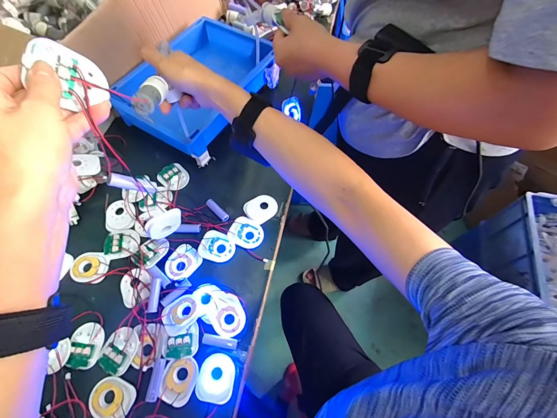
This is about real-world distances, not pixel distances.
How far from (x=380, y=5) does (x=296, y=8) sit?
1.787 feet

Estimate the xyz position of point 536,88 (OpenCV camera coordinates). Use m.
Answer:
(0.177, -0.083, 0.192)

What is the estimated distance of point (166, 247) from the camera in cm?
46.0

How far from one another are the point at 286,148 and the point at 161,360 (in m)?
0.334

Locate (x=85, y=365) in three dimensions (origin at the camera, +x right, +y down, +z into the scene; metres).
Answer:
(-0.270, 0.219, 0.390)

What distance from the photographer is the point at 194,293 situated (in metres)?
0.426

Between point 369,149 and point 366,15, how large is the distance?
182 mm

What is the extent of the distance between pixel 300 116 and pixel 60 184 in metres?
0.498

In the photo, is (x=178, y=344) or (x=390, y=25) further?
(x=178, y=344)

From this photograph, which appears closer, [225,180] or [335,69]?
[335,69]

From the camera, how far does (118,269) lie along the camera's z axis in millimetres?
450

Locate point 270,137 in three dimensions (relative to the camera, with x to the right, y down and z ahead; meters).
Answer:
(-0.010, -0.085, 0.330)

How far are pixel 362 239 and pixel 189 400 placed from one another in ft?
1.034

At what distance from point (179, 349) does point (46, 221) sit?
28.7 centimetres

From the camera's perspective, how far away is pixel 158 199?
51.4 centimetres

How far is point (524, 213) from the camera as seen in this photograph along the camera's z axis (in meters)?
0.902

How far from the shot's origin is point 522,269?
866mm

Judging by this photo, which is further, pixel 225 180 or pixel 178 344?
pixel 225 180

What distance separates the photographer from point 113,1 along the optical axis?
1.614 ft

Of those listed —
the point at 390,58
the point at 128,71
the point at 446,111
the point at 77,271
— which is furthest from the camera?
the point at 128,71

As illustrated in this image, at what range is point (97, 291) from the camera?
442 millimetres

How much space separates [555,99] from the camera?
0.639 feet

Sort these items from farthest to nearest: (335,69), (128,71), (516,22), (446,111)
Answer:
1. (128,71)
2. (335,69)
3. (446,111)
4. (516,22)
